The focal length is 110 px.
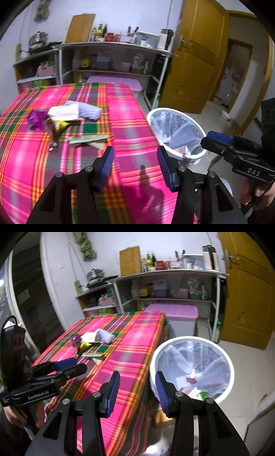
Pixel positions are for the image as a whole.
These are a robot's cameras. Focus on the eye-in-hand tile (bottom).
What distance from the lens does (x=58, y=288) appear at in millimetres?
966

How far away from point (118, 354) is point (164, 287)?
108.6cm

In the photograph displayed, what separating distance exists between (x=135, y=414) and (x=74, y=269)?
1827 millimetres

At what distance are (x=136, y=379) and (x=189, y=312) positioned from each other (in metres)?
0.89

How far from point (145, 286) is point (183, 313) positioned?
61.9 cm

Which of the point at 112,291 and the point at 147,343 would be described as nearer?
the point at 147,343

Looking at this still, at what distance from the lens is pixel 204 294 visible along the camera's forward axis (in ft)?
2.79

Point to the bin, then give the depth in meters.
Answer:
[210, 361], 0.300 meters

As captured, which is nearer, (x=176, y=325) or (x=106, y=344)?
(x=106, y=344)

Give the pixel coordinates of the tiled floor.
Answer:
(249, 366)

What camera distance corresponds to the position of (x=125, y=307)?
4.002ft

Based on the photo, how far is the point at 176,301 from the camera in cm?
109.2

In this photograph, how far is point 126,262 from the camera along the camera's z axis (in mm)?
1070

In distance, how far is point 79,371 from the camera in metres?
0.15

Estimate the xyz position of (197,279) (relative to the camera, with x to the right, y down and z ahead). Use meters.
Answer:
(0.587, -0.662, 0.742)

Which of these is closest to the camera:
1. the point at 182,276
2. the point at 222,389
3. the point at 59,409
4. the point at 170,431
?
the point at 59,409

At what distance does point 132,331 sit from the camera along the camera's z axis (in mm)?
378

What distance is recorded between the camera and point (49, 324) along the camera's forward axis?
2.34 m

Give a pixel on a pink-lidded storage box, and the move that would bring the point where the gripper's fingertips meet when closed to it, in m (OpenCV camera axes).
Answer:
[174, 312], offset (0.338, -0.357, 0.765)

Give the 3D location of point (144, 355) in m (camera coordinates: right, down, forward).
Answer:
(0.020, 0.018, 0.270)
